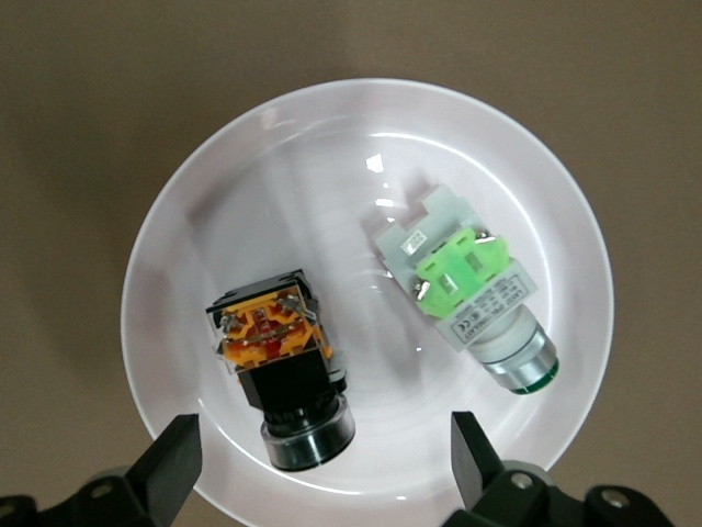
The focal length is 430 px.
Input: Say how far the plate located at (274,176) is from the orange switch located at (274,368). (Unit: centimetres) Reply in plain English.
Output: Best guess: 7 cm.
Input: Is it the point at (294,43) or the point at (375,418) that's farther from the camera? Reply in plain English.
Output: The point at (375,418) is farther.
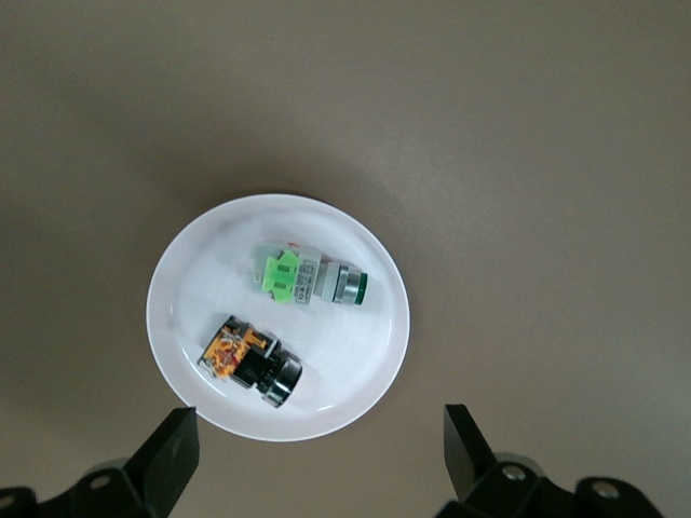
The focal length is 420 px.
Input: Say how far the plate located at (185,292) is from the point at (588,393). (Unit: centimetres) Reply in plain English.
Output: Best guess: 32 cm.
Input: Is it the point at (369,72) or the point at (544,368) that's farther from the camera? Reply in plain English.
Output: The point at (544,368) is farther.
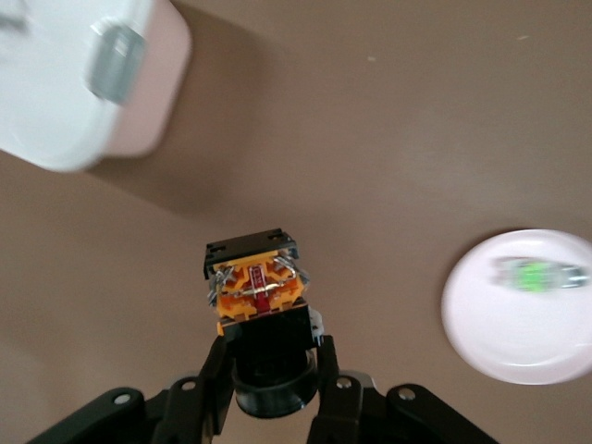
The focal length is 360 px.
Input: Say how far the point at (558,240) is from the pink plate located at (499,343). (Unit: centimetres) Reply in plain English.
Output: Best guess: 14 cm.
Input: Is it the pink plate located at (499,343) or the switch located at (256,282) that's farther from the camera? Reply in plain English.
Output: The pink plate is farther.
